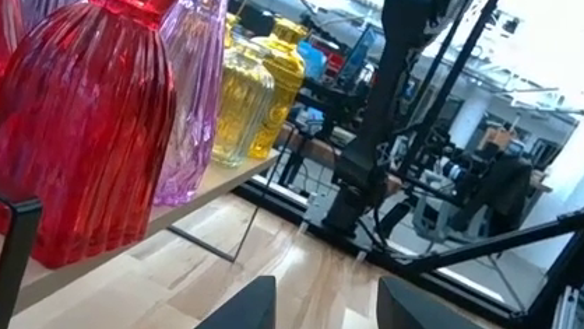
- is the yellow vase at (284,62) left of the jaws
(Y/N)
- Y
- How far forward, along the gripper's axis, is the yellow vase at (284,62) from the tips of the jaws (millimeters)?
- 327 millimeters
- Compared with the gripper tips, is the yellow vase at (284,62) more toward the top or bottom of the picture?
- Top
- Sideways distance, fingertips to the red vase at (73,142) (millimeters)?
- Left: 85 millimeters
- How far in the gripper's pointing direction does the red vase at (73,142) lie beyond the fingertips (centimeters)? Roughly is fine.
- 6 centimeters
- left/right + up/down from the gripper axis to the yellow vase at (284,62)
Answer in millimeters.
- Left: 18 millimeters, up: 48 millimeters
